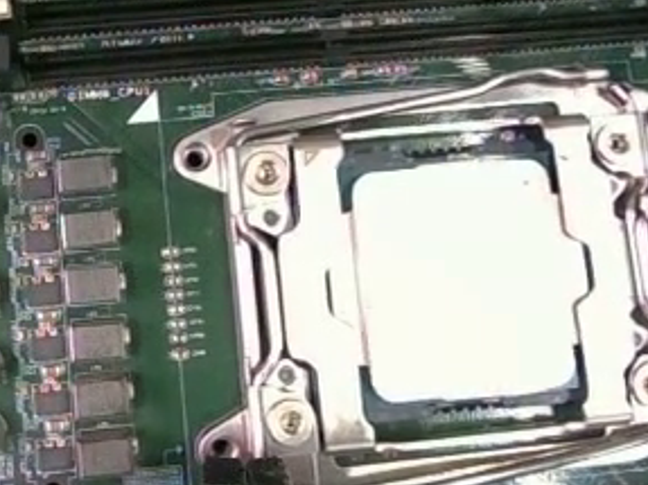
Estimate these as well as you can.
The estimated depth of the cpu located at (468, 271) from the camera is 17.4 cm.
Measured point to point, the spot at pixel (165, 344) and the cpu located at (468, 271) are 5.9 cm apart.
Along the camera's viewing axis, the spot at pixel (163, 213) is 17.2 cm out.
The actual distance between the spot at pixel (229, 382) and the spot at pixel (267, 188) is close to 3.8 cm.
The spot at pixel (267, 188) has a depth from the camera of 17.0 cm.
